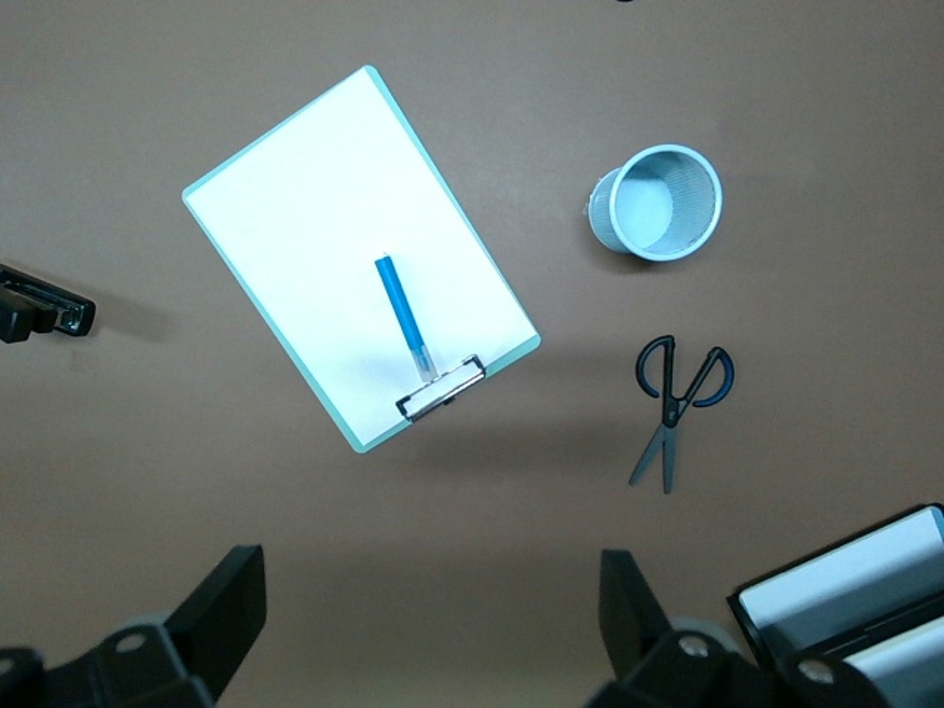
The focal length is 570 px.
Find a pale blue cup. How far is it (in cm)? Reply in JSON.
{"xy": [654, 210], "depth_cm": 54.4}
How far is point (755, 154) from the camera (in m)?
0.54
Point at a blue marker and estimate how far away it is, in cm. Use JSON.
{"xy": [385, 266], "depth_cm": 54.0}
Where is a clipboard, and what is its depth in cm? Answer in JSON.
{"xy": [339, 191], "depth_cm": 54.6}
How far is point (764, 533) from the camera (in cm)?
60.1
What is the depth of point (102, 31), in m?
0.53
